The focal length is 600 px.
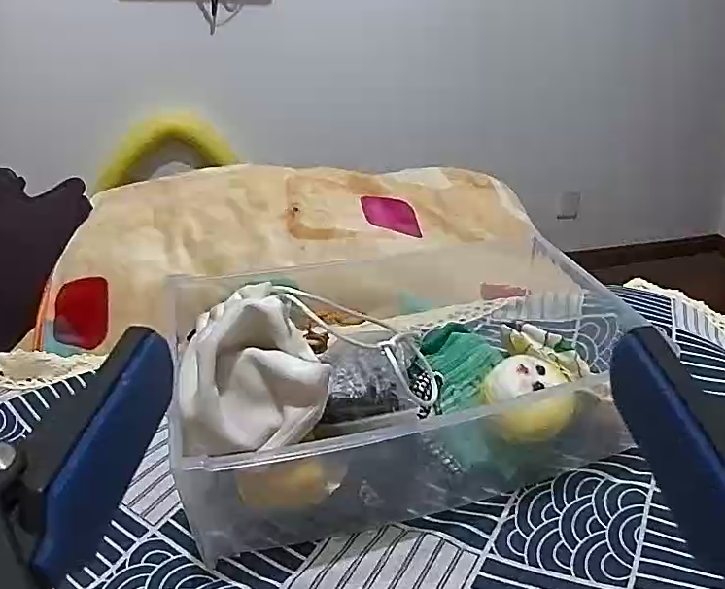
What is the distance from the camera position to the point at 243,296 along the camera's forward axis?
267 millimetres

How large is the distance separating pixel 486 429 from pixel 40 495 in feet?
0.711

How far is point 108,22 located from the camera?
4.355 feet

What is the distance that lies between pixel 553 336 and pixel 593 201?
1.847 meters

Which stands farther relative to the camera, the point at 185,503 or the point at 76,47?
the point at 76,47

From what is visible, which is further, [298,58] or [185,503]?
[298,58]

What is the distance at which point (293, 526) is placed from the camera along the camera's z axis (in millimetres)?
266

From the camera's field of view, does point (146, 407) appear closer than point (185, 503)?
Yes

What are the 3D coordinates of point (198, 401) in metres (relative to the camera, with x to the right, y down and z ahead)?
(-0.068, 0.047, 0.244)

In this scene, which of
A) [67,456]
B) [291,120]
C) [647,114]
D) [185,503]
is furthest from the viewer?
[647,114]

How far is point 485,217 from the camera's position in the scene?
936 mm

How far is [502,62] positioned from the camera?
1652mm

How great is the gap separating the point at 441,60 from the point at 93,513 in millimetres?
1692

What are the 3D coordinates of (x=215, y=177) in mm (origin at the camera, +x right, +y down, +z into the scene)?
(-222, -170, 868)

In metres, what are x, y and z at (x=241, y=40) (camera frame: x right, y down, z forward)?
(-0.326, -0.653, 1.442)

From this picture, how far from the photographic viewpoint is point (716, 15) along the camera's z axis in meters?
1.764

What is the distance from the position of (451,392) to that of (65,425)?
274 mm

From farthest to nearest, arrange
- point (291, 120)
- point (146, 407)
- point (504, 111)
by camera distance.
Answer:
point (504, 111)
point (291, 120)
point (146, 407)

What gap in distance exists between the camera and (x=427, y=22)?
153.9 centimetres

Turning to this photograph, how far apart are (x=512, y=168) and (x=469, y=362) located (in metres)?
1.601

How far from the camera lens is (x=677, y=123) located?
1.939 metres

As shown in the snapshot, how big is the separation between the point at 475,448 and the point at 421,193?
2.326 feet

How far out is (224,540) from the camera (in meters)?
0.259
